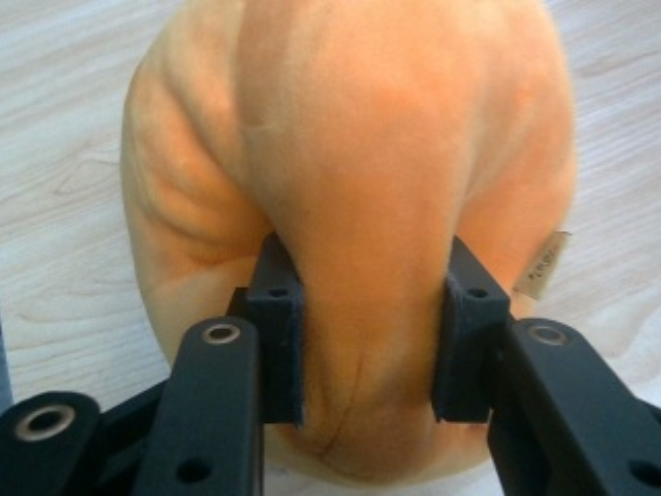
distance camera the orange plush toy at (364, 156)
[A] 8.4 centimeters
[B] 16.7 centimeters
A
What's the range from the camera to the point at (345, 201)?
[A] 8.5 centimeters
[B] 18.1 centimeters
A
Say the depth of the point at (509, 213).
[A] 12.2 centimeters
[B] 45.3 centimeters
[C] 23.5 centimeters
A
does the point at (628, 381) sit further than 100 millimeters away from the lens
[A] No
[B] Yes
B
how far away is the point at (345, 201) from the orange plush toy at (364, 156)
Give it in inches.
0.4 inches
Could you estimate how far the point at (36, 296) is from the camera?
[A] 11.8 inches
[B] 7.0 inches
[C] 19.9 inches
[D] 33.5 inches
B
